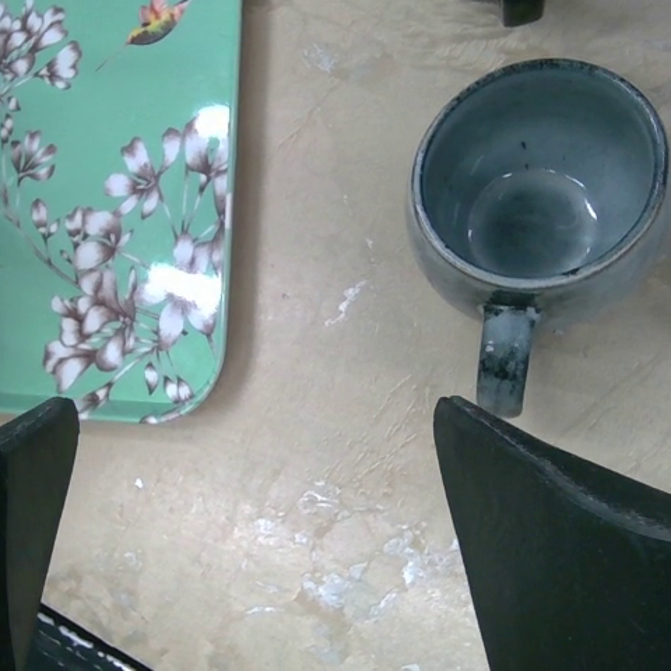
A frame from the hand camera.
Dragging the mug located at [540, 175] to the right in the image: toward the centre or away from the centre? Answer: away from the centre
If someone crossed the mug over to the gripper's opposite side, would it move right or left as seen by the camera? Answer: left
